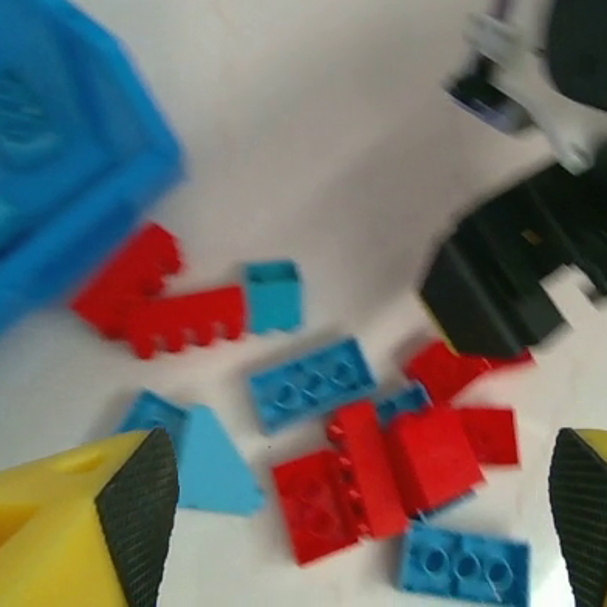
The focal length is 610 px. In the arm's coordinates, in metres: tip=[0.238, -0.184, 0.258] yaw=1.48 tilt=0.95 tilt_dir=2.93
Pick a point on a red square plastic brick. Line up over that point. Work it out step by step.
Red square plastic brick: pixel (322, 528)
Going straight down, the gripper lands at: (290, 526)
Offset right in the picture: about 0.015 m
Offset up in the picture: about -0.001 m
Picture right, in the arm's axes = (cos(yaw), sin(yaw)) = (cos(1.48), sin(1.48)) = (0.091, 0.996)
Picture up, in the arm's axes = (-sin(yaw), cos(yaw)) = (-0.996, 0.091)
Move = offset right * picture right + offset up * picture up = 0.015 * (0.091, 0.996) + (-0.001) * (-0.996, 0.091) = (0.002, 0.015) m
New position = tip + move = (0.238, -0.184) + (0.002, 0.015) = (0.240, -0.169) m
Length of the move = sqrt(0.002^2 + 0.015^2) = 0.015 m
Already lined up (within 0.02 m)? 0.015 < 0.02, so yes
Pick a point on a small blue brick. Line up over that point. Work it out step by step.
Small blue brick: pixel (274, 285)
Going straight down, the gripper lands at: (290, 526)
Offset right in the picture: about -0.014 m
Offset up in the picture: about 0.120 m
Picture right, in the arm's axes = (cos(yaw), sin(yaw)) = (cos(1.48), sin(1.48)) = (0.091, 0.996)
Picture up, in the arm's axes = (-sin(yaw), cos(yaw)) = (-0.996, 0.091)
Move = offset right * picture right + offset up * picture up = -0.014 * (0.091, 0.996) + 0.120 * (-0.996, 0.091) = (-0.121, -0.003) m
New position = tip + move = (0.238, -0.184) + (-0.121, -0.003) = (0.117, -0.187) m
Length of the move = sqrt((-0.121)^2 + (-0.003)^2) = 0.121 m
Already lined up (within 0.02 m)? 0.121 >= 0.02, so no
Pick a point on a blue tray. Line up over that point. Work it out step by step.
Blue tray: pixel (16, 149)
Going straight down, the gripper lands at: (290, 526)
Offset right in the picture: about -0.173 m
Offset up in the picture: about 0.206 m
Picture right, in the arm's axes = (cos(yaw), sin(yaw)) = (cos(1.48), sin(1.48)) = (0.091, 0.996)
Picture up, in the arm's axes = (-sin(yaw), cos(yaw)) = (-0.996, 0.091)
Move = offset right * picture right + offset up * picture up = -0.173 * (0.091, 0.996) + 0.206 * (-0.996, 0.091) = (-0.221, -0.154) m
New position = tip + move = (0.238, -0.184) + (-0.221, -0.154) = (0.017, -0.338) m
Length of the move = sqrt((-0.221)^2 + (-0.154)^2) = 0.269 m
Already lined up (within 0.02 m)? 0.269 >= 0.02, so no
